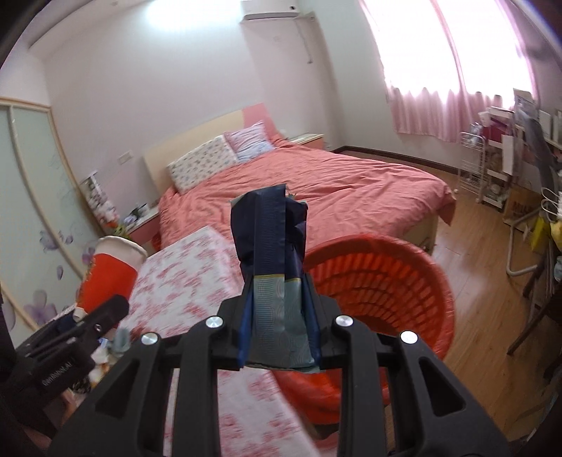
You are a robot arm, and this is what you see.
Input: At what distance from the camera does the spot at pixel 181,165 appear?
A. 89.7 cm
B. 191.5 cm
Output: B
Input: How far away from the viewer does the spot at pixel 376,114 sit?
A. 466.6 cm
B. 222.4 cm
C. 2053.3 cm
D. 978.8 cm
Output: B
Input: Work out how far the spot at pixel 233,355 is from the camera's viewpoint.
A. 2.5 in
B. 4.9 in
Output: A
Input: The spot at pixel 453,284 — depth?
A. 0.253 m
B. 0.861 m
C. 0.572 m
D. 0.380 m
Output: B
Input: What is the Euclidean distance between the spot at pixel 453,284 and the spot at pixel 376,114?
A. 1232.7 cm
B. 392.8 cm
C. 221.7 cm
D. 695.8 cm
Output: C
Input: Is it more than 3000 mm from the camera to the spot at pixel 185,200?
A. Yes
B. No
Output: B
